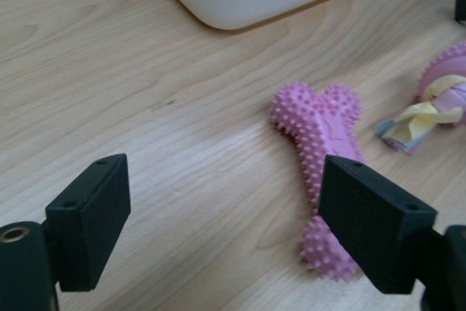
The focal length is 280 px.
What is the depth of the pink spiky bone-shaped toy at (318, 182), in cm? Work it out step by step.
Real span ≈ 10.5 cm
Opposite edges: (314, 92), (323, 276)
Span in the image = √((323 − 314)² + (276 − 92)²) = 184 px
Distance = focal length × real span / span in the image = 280 × 10.5 / 184 = 16.0 cm
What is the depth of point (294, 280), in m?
0.149
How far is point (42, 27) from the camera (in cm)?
21.2
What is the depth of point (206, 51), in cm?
22.0
